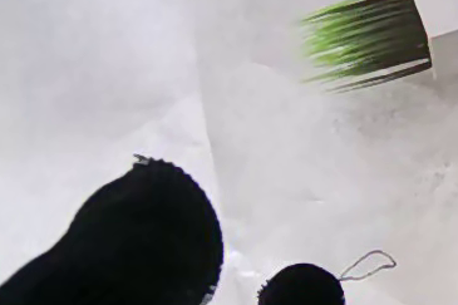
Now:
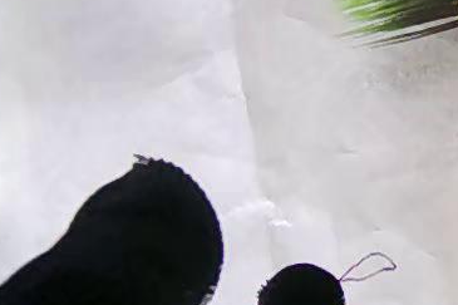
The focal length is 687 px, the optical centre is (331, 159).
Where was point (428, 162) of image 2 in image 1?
[398, 206]
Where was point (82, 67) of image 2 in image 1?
[44, 115]
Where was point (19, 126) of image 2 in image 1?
out of view
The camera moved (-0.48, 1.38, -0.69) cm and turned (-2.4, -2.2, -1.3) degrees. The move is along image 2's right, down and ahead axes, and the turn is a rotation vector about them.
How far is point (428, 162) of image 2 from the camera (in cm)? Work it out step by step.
In image 1: (398, 206)
Lens distortion: small
Corrected for the turn = (398, 206) rotated by (2.4, 2.2, 1.3) degrees = (424, 179)
Shift in y = 179 - 162 = 17 px
Pixels from centre = 179 - 159 = 20 px
Depth = (focal length · move down - pixels from centre · move ahead) / shift = (687 · 1.38 - 20 · (-0.69)) / 17 = (948.06 - (-13.8)) / 17 = 961.86 / 17 = 56.6 cm
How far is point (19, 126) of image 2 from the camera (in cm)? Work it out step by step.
In image 1: out of view, so can't triangulate
Depth ≈ 64.9 cm
